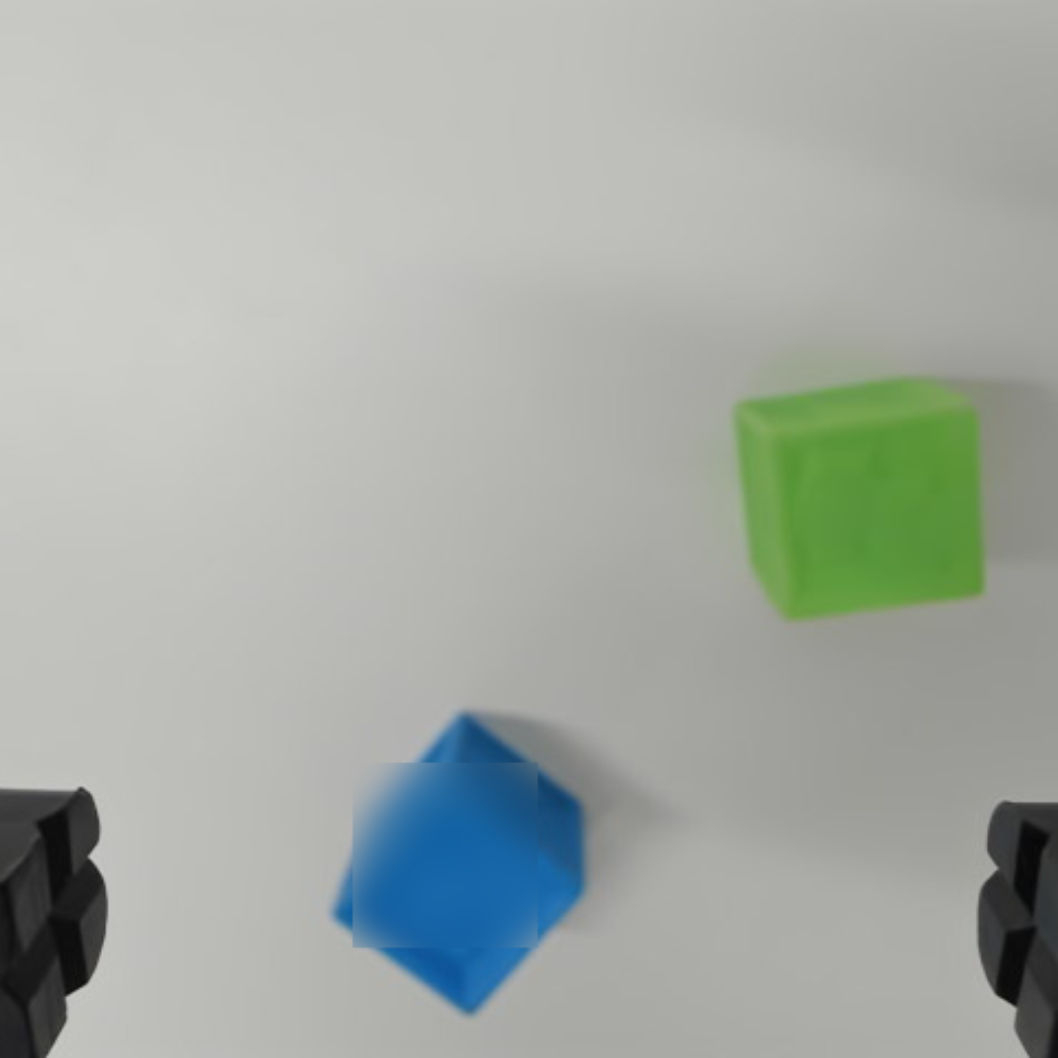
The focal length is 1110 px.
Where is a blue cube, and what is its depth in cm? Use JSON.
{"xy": [468, 849], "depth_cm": 32.6}
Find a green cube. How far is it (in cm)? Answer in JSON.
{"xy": [860, 474], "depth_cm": 30.1}
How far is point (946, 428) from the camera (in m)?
0.30
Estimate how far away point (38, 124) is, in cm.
32.7
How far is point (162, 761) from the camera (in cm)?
37.3
